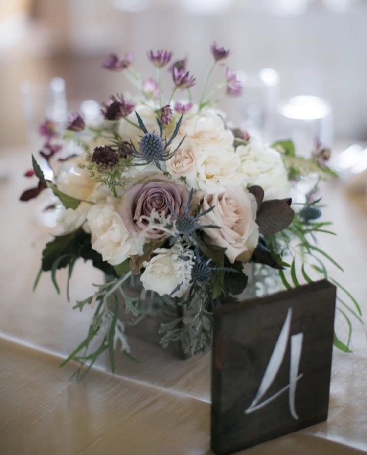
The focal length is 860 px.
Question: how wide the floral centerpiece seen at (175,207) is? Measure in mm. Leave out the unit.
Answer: 358

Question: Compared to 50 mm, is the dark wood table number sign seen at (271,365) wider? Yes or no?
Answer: Yes.

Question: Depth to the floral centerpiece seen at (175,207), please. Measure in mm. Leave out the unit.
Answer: 872

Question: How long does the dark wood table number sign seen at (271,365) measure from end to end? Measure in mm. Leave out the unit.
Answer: 180

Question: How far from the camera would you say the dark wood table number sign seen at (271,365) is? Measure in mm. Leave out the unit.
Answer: 816

